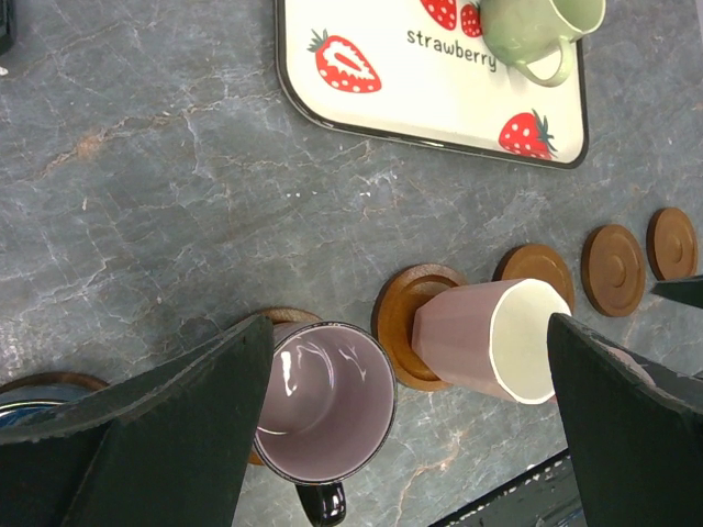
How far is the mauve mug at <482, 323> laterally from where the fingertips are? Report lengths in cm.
right: 4.7
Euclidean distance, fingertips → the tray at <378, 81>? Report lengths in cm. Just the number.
31.2
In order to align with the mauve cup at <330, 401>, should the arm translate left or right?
left
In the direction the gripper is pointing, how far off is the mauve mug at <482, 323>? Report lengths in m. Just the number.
0.085
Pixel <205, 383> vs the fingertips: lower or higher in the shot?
lower
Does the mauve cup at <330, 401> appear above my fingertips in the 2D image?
no
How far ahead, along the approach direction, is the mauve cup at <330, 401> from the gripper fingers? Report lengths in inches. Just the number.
2.4
